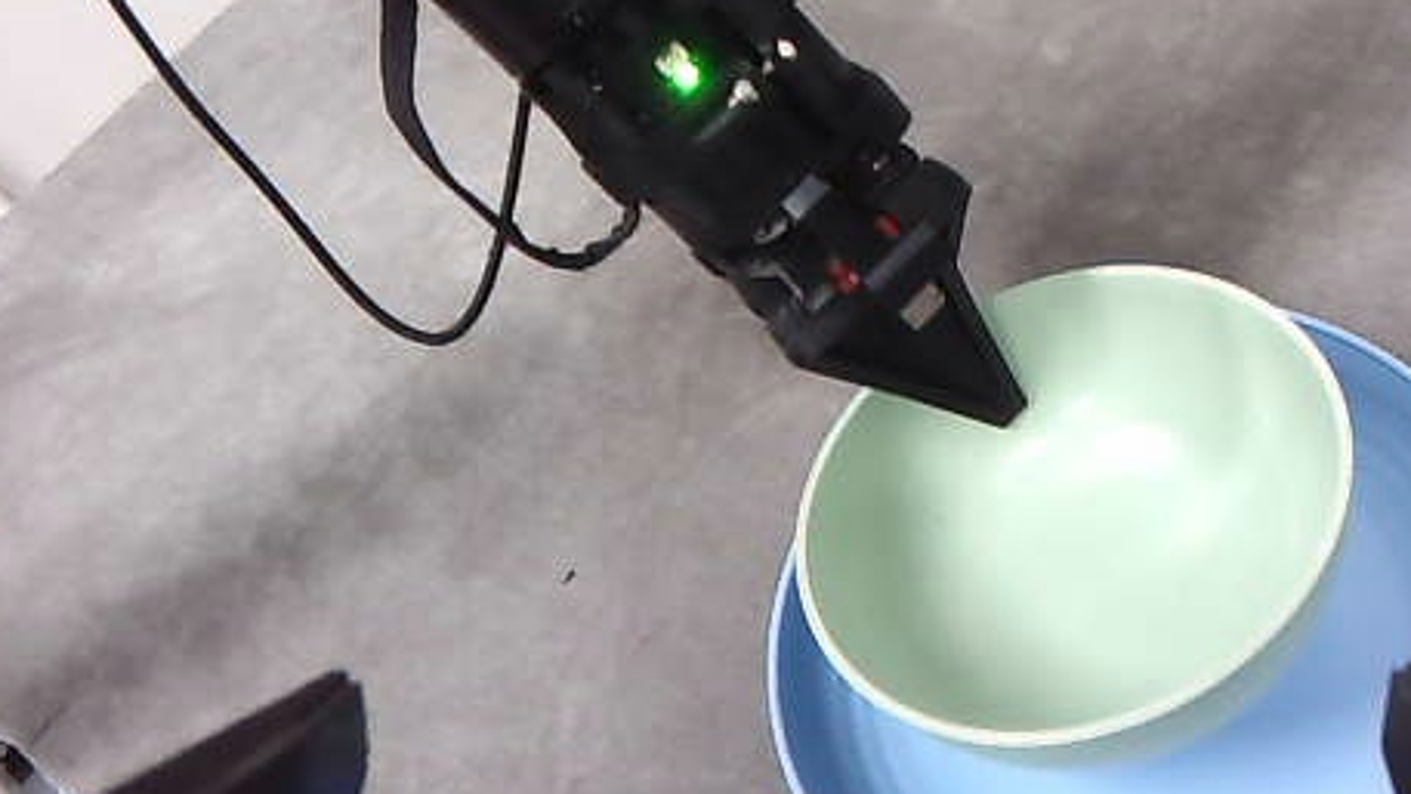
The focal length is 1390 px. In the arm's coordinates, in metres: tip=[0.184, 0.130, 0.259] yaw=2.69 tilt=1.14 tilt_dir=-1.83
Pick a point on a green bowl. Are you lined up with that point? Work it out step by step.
Green bowl: at (1085, 570)
Spot straight below the gripper: below the picture
Error right in the picture ≈ -0.021 m
Error up in the picture ≈ 0.148 m
Picture right, in the arm's axes = (cos(yaw), sin(yaw)) = (cos(2.69), sin(2.69)) = (-0.900, 0.436)
Picture up, in the arm's axes = (-sin(yaw), cos(yaw)) = (-0.436, -0.900)
Move = error right × picture right + error up × picture up = -0.021 × (-0.900, 0.436) + 0.148 × (-0.436, -0.900) = (-0.046, -0.142) m
Goal = tip + move = (0.184, 0.130) + (-0.046, -0.142) = (0.138, -0.012) m
Length of the move = √((-0.046)² + (-0.142)²) = 0.149 m
Lined up (within 0.02 m)? 0.149 ≥ 0.02, so no
